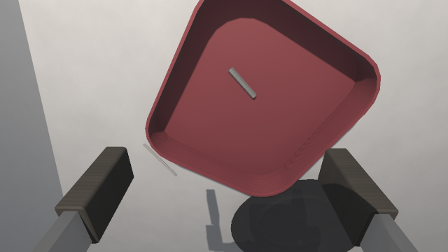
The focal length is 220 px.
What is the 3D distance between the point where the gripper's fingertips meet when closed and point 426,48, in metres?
0.278

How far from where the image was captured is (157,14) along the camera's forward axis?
0.226 metres

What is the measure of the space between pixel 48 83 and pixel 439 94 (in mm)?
476

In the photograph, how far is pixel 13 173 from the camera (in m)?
1.252

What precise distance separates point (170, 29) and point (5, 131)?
1.373 metres

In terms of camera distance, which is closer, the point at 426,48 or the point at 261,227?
the point at 426,48

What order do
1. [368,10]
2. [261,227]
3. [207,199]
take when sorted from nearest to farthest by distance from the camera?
[368,10] < [207,199] < [261,227]

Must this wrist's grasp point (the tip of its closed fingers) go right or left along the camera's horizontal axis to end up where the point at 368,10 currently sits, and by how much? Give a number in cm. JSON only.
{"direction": "right", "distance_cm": 14.5}

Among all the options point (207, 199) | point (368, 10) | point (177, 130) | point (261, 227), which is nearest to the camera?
point (368, 10)

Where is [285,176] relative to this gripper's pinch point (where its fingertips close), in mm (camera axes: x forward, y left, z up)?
(205, -84, -54)

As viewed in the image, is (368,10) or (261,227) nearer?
(368,10)

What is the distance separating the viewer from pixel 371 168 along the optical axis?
1.058ft

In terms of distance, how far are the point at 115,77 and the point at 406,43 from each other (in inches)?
13.02

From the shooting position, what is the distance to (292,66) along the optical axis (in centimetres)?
24.6

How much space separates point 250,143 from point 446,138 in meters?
0.263

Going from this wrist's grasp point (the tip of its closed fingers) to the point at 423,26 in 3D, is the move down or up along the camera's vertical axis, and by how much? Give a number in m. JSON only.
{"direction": "up", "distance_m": 0.120}

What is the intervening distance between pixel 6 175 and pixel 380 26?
180.8 centimetres

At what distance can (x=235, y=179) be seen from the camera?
0.997ft

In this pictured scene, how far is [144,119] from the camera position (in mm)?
291

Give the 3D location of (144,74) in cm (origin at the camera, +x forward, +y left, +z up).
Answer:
(26.0, 9.4, 6.2)

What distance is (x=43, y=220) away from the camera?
4.820 feet

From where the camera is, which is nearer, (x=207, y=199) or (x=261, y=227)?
(x=207, y=199)

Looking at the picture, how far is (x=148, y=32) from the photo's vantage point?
0.773 feet

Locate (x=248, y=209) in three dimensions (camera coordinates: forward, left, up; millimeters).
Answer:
(359, -41, -139)

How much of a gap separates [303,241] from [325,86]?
30.9 cm

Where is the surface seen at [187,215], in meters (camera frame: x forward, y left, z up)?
(0.391, 0.065, -0.162)

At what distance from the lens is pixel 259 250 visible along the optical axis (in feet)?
1.376
